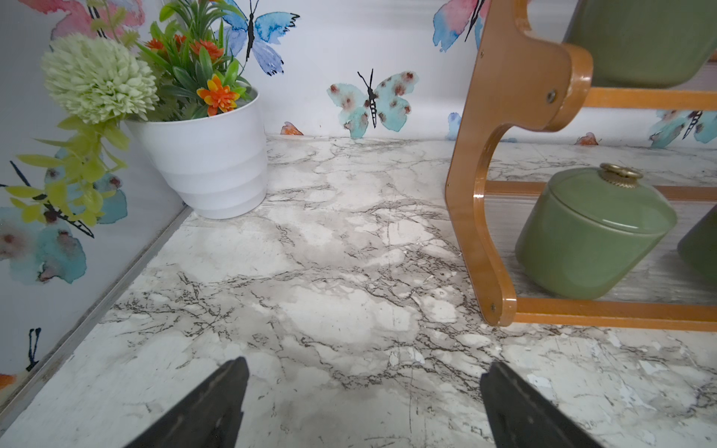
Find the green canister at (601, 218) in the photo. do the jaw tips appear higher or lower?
Lower.
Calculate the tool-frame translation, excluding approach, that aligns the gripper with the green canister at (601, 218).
15.3 cm right, then 2.1 cm up.
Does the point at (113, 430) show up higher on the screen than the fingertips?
No.
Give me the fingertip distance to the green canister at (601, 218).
17.6 cm.
